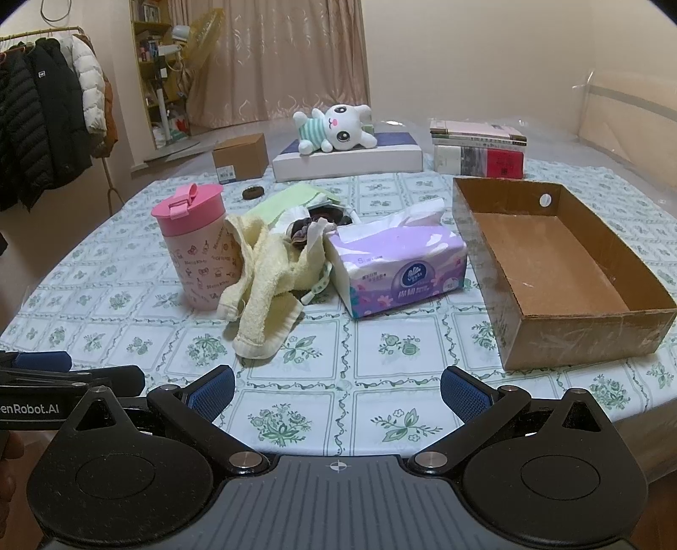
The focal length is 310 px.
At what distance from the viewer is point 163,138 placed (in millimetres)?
1704

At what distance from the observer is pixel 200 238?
1.066 feet

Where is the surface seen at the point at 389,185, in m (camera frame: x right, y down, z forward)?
(0.109, -0.221, 0.627)

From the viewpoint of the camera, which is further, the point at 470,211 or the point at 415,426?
the point at 470,211

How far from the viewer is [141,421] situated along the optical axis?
75 mm

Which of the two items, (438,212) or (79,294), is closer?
(438,212)

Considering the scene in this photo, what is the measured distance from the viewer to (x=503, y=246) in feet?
1.331

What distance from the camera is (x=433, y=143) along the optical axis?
0.656 metres

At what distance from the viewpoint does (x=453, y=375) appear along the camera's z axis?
0.384 feet

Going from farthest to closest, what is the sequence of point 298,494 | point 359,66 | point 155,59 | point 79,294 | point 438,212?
point 359,66 → point 155,59 → point 79,294 → point 438,212 → point 298,494

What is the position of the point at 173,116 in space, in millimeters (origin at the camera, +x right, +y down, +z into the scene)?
(-1200, -1294, 1844)

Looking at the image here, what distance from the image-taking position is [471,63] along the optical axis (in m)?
1.143

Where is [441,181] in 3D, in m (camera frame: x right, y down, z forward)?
(0.220, -0.235, 0.618)

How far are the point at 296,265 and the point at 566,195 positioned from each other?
461 mm

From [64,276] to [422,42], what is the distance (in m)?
1.637

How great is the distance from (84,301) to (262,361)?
1.242ft

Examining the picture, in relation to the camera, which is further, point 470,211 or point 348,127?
point 348,127

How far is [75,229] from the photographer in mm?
1224

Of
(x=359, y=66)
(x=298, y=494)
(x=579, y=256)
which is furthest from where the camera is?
(x=359, y=66)

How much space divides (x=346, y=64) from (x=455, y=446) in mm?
2289

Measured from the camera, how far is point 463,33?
1050mm

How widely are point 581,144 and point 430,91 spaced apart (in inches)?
31.31

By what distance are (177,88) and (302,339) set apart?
244.1 centimetres
